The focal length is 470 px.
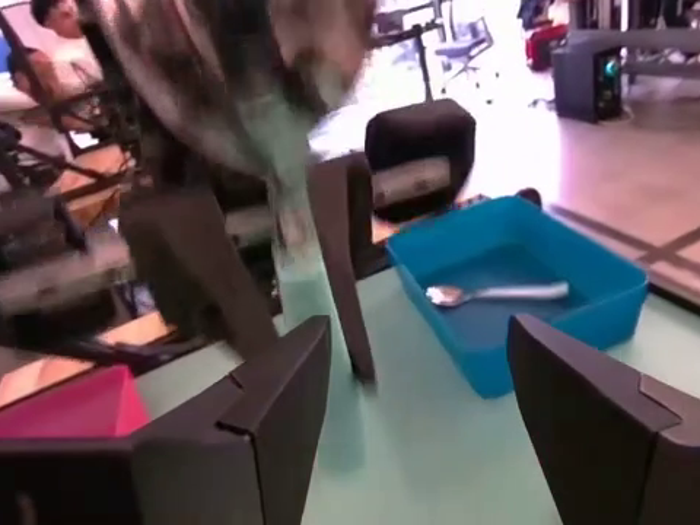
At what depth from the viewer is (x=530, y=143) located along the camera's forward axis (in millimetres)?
3126

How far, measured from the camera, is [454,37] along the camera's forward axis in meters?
4.458

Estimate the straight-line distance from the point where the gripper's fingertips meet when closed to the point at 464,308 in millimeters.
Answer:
450

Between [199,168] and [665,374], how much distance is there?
1.347ft

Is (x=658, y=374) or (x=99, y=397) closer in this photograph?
(x=658, y=374)

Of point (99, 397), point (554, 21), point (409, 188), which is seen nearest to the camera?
point (409, 188)

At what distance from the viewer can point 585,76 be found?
306.6 centimetres

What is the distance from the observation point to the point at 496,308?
526 millimetres

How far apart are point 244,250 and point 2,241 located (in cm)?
7.5

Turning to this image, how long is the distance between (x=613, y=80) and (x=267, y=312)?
3.629 m

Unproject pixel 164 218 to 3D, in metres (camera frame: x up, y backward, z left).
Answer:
(0.013, -0.147, 0.055)

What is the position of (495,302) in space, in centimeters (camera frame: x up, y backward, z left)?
(-4.6, -53.3, -16.6)

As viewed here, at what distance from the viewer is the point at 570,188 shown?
241.0 cm

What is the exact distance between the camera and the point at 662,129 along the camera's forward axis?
2.746 m

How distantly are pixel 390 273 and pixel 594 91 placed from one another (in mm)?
3102

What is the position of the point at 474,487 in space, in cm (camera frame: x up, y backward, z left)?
(-17.0, -35.3, -9.4)

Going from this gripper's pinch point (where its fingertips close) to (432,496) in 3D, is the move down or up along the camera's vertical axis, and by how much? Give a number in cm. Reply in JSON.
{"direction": "down", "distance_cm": 15.9}

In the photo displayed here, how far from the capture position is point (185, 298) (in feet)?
0.550

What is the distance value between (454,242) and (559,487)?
551mm

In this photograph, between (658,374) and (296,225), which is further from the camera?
(658,374)

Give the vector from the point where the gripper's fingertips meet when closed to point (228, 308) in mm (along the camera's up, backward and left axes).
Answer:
(5, -29, 53)

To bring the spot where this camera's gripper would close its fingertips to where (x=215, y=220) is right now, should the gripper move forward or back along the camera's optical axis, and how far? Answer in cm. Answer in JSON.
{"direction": "forward", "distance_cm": 4.2}

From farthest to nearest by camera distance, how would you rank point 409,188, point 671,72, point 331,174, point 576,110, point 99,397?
1. point 576,110
2. point 671,72
3. point 99,397
4. point 409,188
5. point 331,174

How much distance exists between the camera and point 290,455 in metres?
0.075

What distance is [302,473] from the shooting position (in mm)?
83

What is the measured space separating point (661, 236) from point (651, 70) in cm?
175.6

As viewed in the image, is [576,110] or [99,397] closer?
[99,397]
